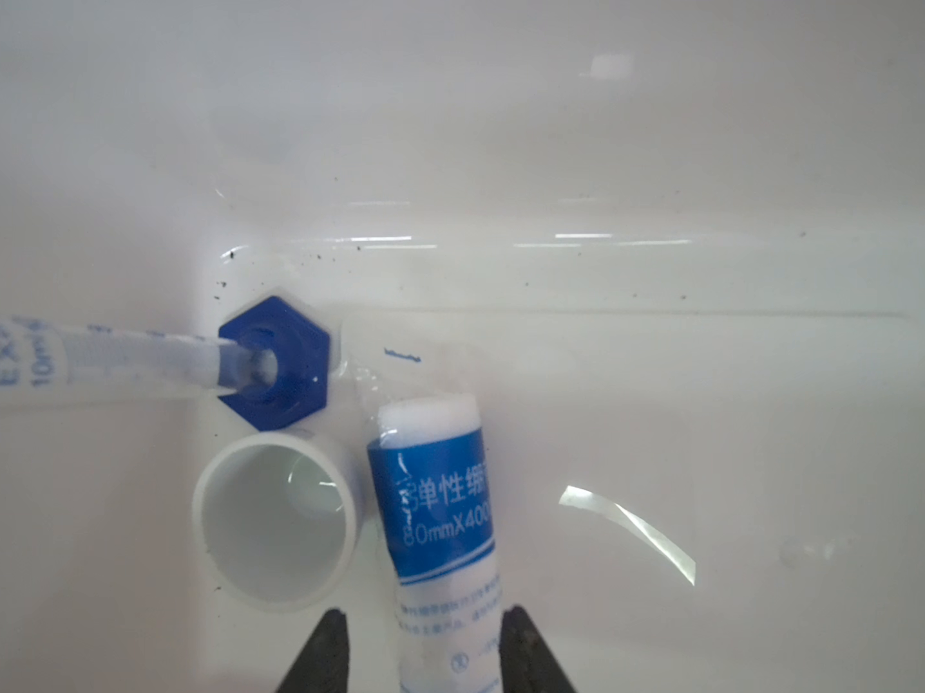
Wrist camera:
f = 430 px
Relative to the hand, does the tiny white cup fall on the left or right?
left
Relative to the hand, does the blue lid fall on the left or right?
left
Say the depth of the tiny white cup.
121 millimetres
On the wrist camera, does the arm need to shift up or down to be pointed dead at the blue lid?
up
What's the depth to the blue lid?
142 millimetres
